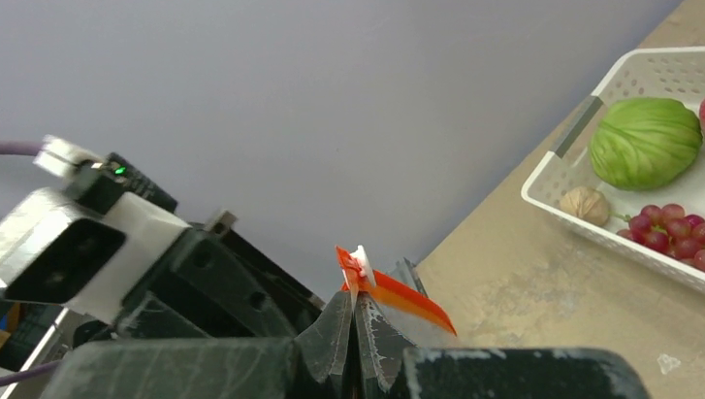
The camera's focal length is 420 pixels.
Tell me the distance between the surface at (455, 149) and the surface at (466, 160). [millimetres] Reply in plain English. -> Looks like 28 mm.
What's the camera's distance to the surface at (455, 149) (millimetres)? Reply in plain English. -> It's 643 mm away.
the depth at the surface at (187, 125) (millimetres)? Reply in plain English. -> I'd say 570 mm.
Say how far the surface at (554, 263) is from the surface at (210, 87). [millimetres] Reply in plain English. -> It comes to 484 mm.
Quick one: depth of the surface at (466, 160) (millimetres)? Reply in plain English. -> It's roughly 655 mm from the lens.
